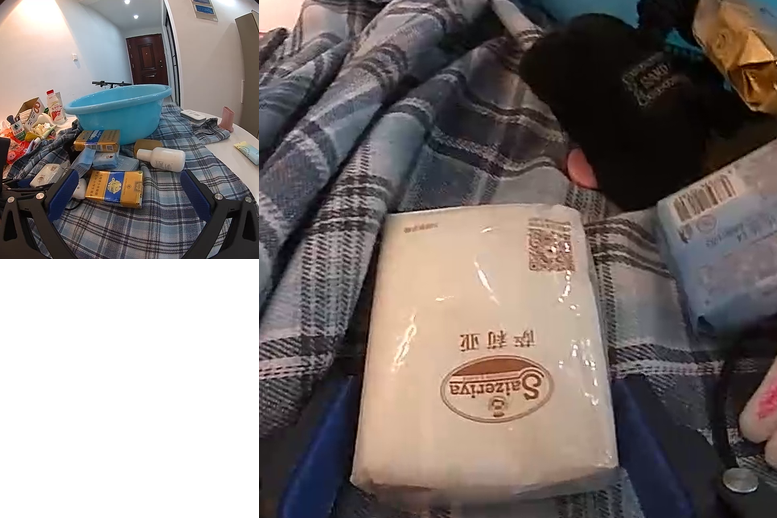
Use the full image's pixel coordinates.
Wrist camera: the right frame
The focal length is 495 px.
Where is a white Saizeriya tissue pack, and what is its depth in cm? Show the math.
Position in the image: (487, 353)
Opposite edges: (366, 358), (604, 347)
Span in the image = sqrt((604 - 366)^2 + (358 - 347)^2) = 238 px
Actual span ≈ 5.4 cm
Distance from the camera = focal length * actual span / span in the image = 495 * 5.4 / 238 = 11.2 cm
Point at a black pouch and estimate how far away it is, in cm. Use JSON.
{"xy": [632, 103], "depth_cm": 14.6}
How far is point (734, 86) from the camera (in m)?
0.128
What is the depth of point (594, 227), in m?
0.154
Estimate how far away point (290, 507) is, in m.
0.069
